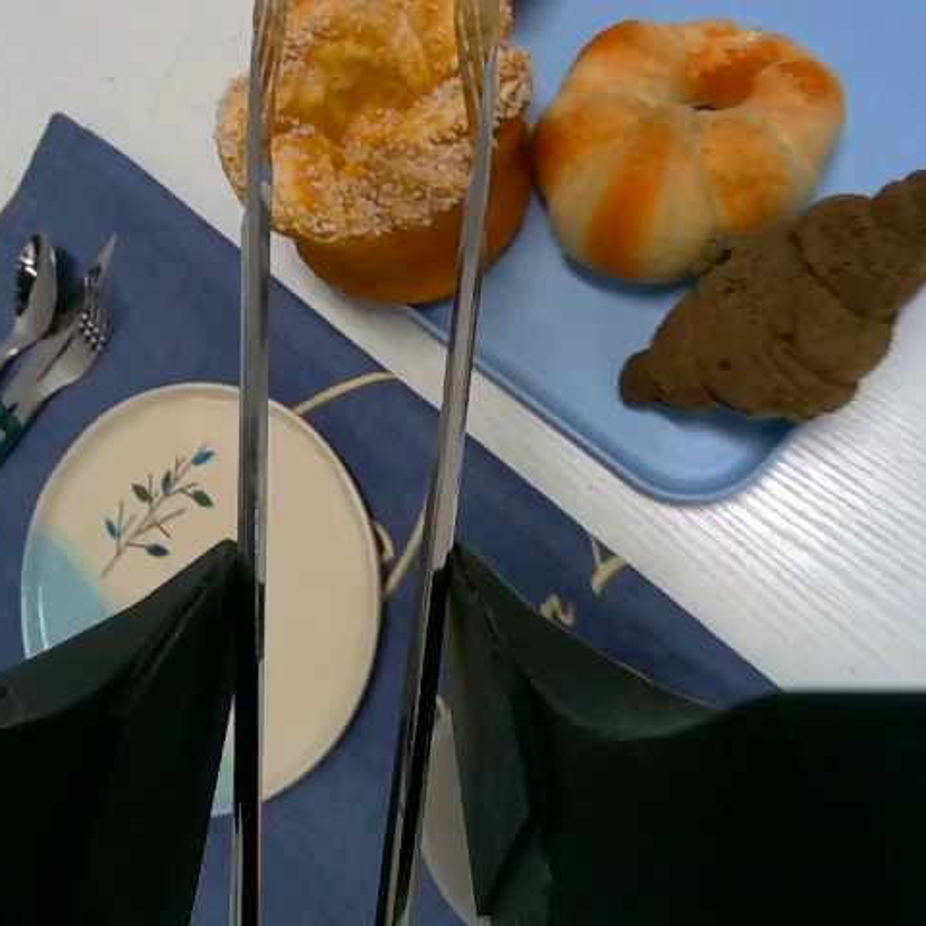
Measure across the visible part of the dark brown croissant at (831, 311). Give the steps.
Real span: about 6.0 cm
Edge pixels: (744, 236), (883, 356)
Apparent span = sqrt((883 - 744)^2 + (356 - 236)^2) = 184 px
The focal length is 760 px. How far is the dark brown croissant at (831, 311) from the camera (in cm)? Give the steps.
Depth = focal length * real span / apparent span = 760 * 6.0 / 184 = 24.8 cm
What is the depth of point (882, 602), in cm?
27.2
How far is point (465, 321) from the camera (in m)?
0.325
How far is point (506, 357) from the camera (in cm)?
33.0
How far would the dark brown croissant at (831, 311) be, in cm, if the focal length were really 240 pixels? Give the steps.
Depth = focal length * real span / apparent span = 240 * 6.0 / 184 = 7.8 cm
